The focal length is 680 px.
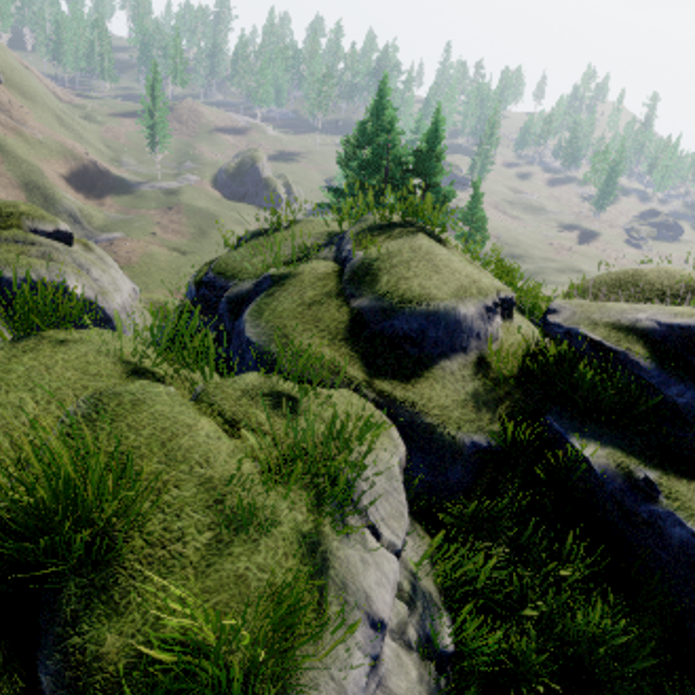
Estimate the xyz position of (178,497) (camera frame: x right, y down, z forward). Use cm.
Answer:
(-114, 105, 466)

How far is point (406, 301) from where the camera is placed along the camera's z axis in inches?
334

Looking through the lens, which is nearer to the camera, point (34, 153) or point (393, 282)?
point (393, 282)

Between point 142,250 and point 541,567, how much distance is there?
65.0 metres

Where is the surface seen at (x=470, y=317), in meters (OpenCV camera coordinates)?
(1.66, -0.36, 9.01)

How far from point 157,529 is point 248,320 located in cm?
472

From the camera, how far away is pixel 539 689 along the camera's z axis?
5919 millimetres

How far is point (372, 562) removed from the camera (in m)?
5.29

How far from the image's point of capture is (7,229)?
2109 cm

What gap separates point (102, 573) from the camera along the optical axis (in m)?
4.06

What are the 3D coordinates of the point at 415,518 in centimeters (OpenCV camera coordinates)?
(77, 193, 733)

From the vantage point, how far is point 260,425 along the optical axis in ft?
18.7

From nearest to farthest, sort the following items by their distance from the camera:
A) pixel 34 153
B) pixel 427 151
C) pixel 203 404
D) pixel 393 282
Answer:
pixel 203 404 < pixel 393 282 < pixel 427 151 < pixel 34 153

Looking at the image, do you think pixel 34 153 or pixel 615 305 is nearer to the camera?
pixel 615 305

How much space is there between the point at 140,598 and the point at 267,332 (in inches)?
199

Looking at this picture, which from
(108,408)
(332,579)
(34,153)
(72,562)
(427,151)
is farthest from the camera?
(34,153)

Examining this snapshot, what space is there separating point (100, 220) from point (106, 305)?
58317 millimetres

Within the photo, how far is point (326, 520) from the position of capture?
5.02 m

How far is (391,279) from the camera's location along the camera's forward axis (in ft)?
29.5

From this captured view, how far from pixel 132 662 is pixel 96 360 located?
3590mm

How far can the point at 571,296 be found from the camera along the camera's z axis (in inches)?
661

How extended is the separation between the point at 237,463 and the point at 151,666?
1742 mm

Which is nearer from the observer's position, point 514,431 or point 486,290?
point 514,431
